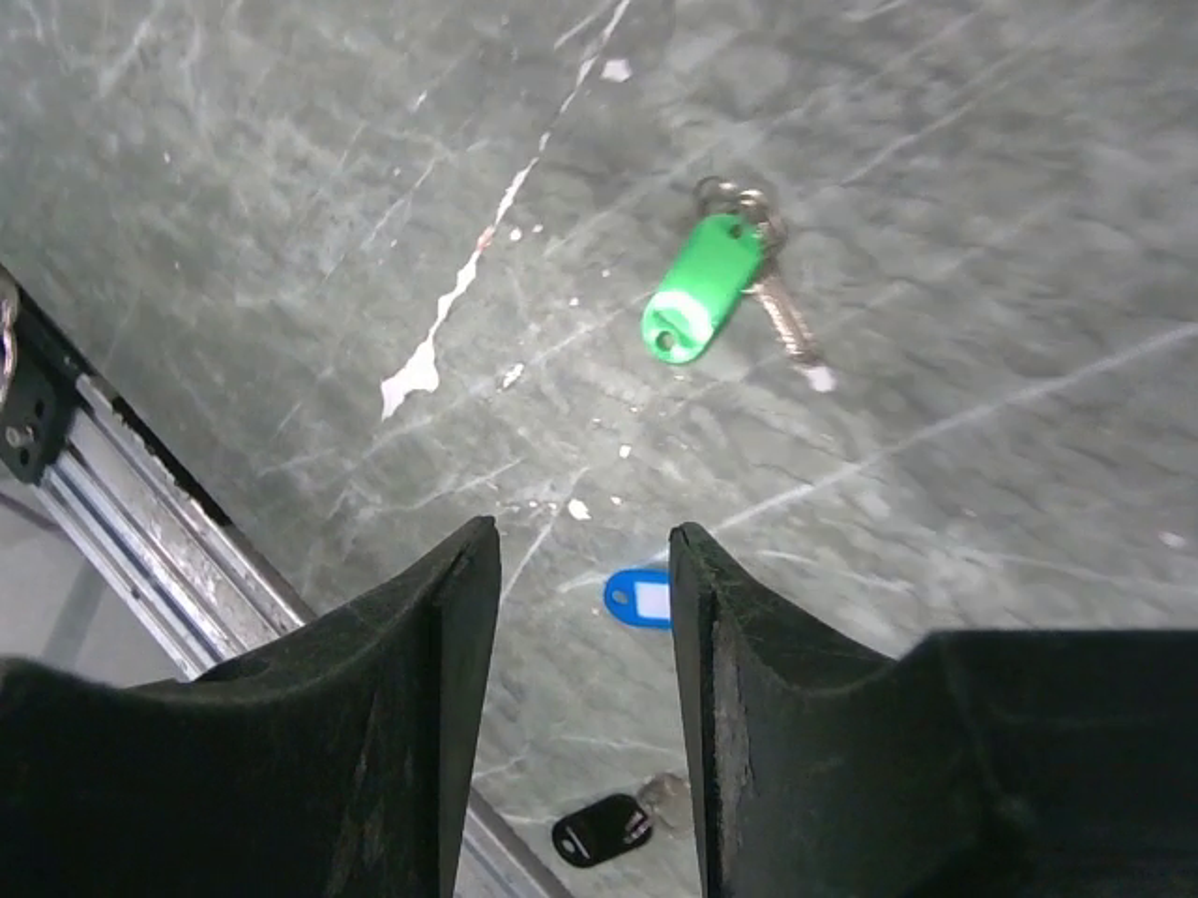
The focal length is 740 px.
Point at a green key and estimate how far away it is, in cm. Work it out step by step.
Position in the image: (721, 257)
Edges: (659, 356), (744, 220)
Apparent size = sqrt((744 - 659)^2 + (356 - 220)^2) = 160 px
Actual size ≈ 4.8 cm
Depth = focal length * actual size / apparent size = 740 * 4.8 / 160 = 22.2 cm
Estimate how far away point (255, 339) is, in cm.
30.9
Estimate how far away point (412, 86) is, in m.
0.253
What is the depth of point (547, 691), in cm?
28.2
